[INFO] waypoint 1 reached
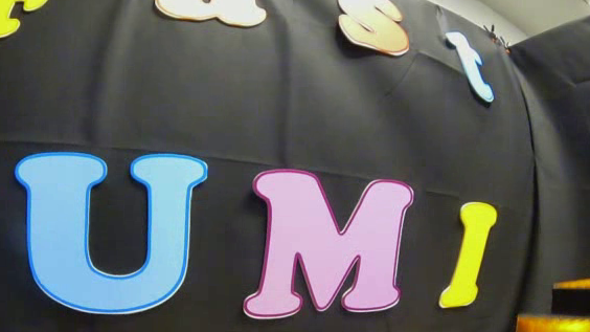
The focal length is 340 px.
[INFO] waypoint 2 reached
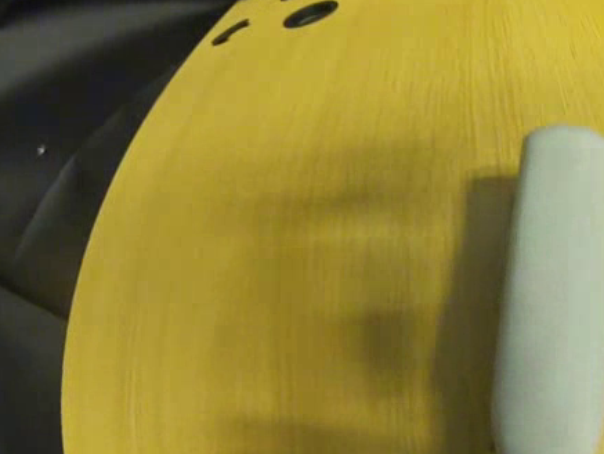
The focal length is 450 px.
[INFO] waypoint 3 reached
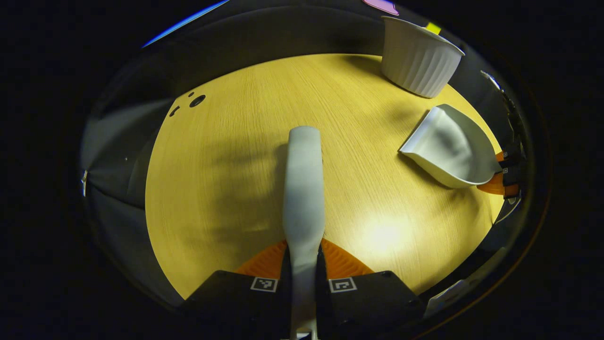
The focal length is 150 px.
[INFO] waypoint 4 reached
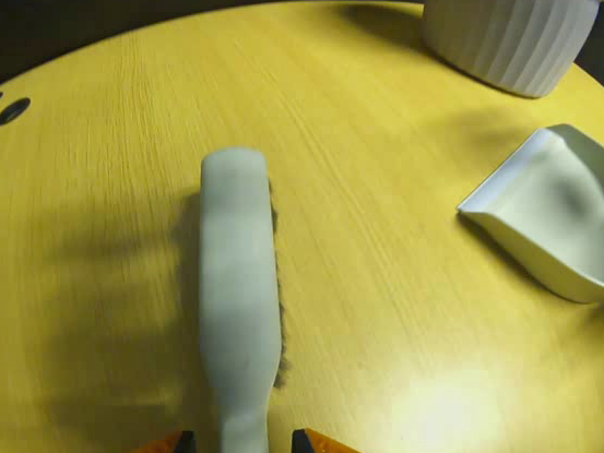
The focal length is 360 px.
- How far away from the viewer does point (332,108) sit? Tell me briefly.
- Close to 24.7 cm.
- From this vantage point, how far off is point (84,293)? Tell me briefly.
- Roughly 16.9 cm from the viewpoint.
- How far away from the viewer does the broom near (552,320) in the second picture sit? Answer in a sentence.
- The camera is 9.8 cm from the broom near (552,320) in the second picture.
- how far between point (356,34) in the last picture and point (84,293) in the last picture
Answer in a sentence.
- I get 35.9 cm.
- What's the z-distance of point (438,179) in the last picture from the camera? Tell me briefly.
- Looks like 22.2 cm.
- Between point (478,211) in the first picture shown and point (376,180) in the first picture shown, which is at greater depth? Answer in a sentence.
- Point (478,211) in the first picture shown is the more distant one.
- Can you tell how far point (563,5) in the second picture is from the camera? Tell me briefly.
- About 26.2 cm.
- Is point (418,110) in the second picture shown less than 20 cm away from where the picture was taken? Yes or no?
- No.
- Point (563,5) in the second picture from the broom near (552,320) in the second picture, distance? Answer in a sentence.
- It comes to 30.3 cm.
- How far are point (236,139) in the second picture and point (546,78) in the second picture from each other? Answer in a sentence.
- I'd say 20.1 cm.
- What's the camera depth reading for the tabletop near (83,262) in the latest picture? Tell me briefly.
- Approximately 17.8 cm.
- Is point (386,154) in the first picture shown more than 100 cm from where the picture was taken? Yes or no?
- No.
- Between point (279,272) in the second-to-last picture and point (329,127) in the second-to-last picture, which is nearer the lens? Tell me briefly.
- Point (279,272) in the second-to-last picture, it seems.
